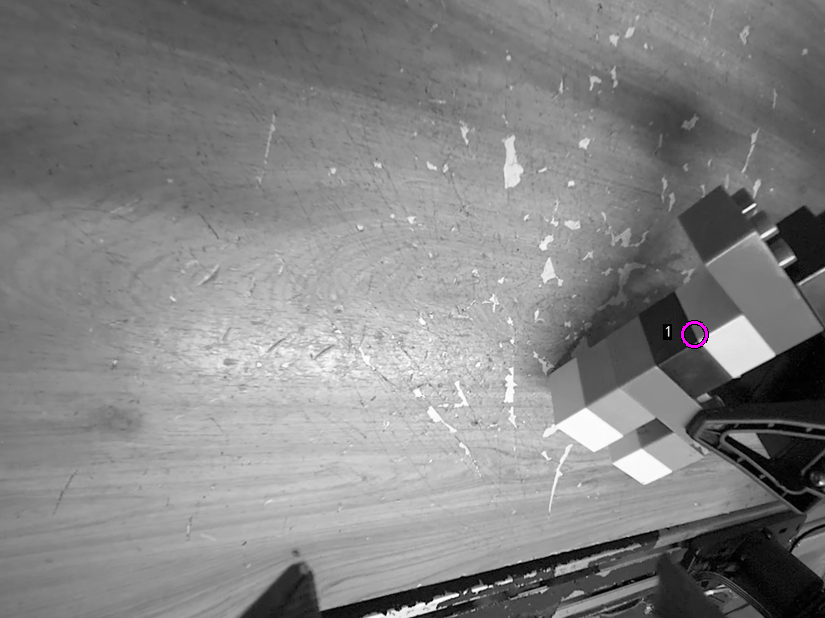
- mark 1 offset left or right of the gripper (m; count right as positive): 0.09
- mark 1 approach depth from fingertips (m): 0.11
